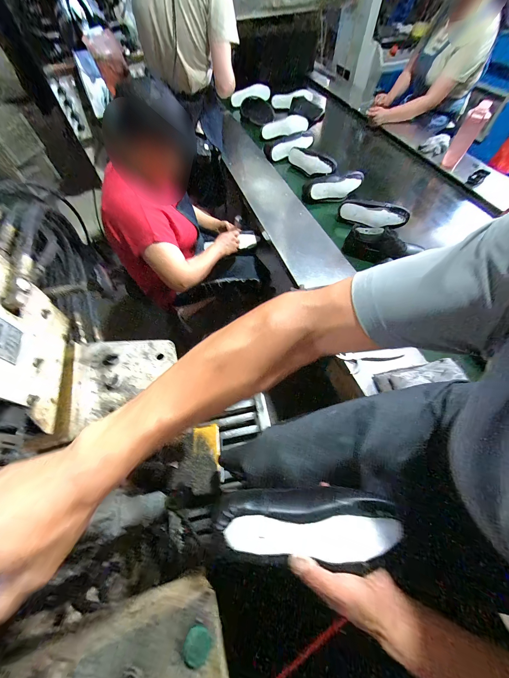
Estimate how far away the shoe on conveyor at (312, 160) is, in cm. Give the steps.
Edge pixels: (288, 154), (335, 171)
True size: about 24.9 cm
Size in the image = sqrt((335 - 288)^2 + (171 - 154)^2) = 50 px
Focal length: about 240 px
Distance from the camera = focal length * true size / size in the image = 240 * 24.9 / 50 = 119.5 cm
